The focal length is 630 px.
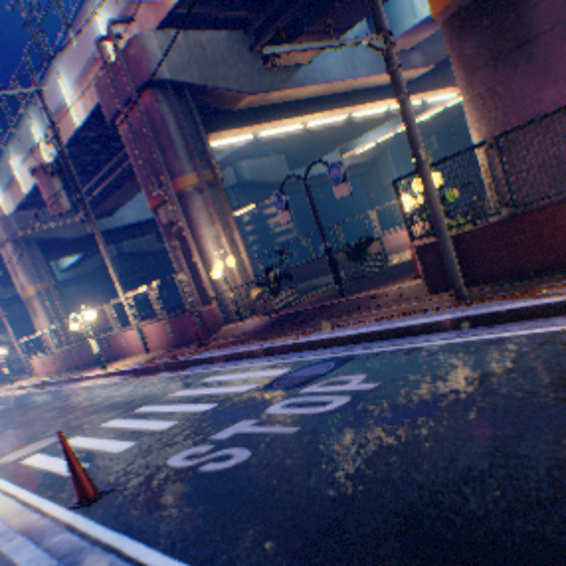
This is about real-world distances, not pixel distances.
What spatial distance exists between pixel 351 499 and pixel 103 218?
40.5 m

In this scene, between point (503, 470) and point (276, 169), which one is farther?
point (276, 169)

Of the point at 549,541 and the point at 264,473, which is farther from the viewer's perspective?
the point at 264,473

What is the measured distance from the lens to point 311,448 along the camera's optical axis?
596cm

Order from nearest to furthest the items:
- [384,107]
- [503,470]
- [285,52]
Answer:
1. [503,470]
2. [285,52]
3. [384,107]

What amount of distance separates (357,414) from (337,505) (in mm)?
2258

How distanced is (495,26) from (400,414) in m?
8.18

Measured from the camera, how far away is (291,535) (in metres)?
4.14

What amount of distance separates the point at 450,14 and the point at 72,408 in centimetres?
1277

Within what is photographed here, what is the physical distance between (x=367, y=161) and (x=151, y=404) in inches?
1791

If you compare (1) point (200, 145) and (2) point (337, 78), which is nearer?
(1) point (200, 145)

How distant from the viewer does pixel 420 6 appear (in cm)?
2411

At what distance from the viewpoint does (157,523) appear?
5383 millimetres

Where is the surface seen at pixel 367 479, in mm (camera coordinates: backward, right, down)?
(-4650, 653, 1532)

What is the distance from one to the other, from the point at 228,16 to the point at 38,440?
578 inches

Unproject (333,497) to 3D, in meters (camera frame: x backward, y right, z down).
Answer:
(-4.53, 0.38, 1.63)

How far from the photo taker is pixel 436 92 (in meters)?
30.1

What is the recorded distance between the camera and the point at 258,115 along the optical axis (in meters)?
24.6

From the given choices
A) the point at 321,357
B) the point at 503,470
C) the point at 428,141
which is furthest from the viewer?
the point at 428,141

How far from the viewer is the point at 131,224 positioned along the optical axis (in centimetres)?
4324

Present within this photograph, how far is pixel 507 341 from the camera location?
7.43 meters

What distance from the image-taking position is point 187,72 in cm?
2158

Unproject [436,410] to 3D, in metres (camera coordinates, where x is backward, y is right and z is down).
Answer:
(-5.74, 1.45, 1.22)
